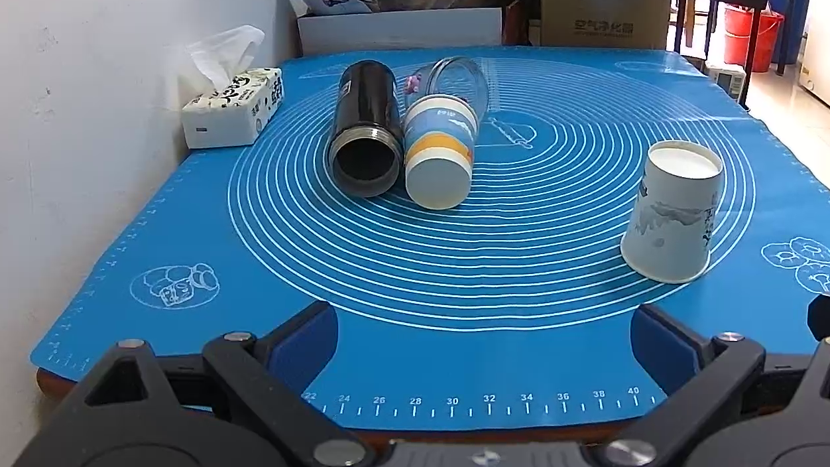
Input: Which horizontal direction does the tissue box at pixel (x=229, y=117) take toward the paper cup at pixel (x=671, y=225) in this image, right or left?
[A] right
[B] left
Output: [A] right
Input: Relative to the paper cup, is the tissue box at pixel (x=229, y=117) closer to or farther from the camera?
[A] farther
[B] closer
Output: [A] farther
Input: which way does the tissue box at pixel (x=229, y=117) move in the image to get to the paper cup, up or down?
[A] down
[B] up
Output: [A] down
